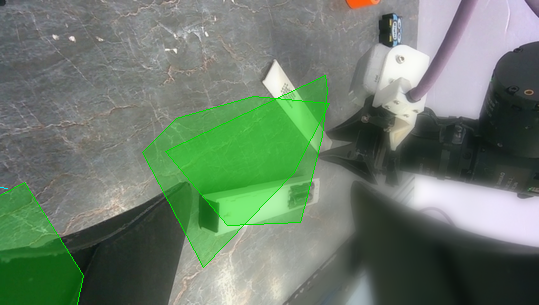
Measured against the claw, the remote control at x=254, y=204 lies left.
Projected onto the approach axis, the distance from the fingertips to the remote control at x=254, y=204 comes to 4 cm.
